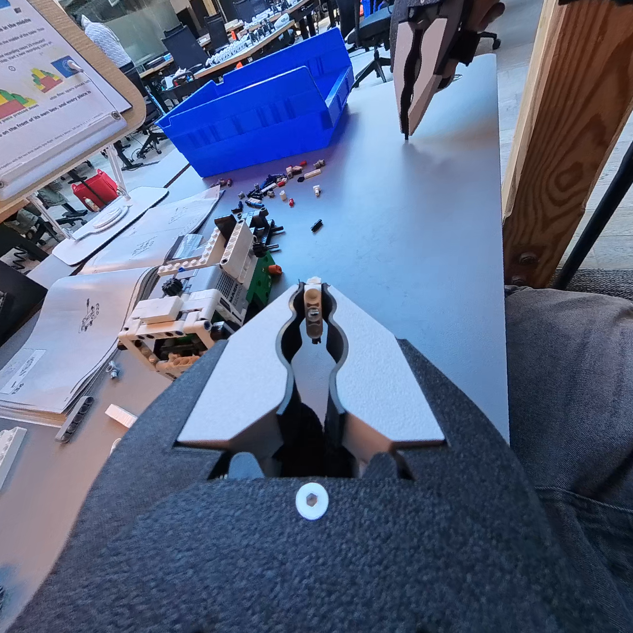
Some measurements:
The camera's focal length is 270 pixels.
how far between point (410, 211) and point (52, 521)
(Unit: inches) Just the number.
15.0
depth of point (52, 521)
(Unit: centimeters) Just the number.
18.6
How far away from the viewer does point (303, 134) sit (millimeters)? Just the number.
408
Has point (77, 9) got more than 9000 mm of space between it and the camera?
no
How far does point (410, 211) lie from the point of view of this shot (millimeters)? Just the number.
263
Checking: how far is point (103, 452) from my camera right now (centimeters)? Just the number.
20.7
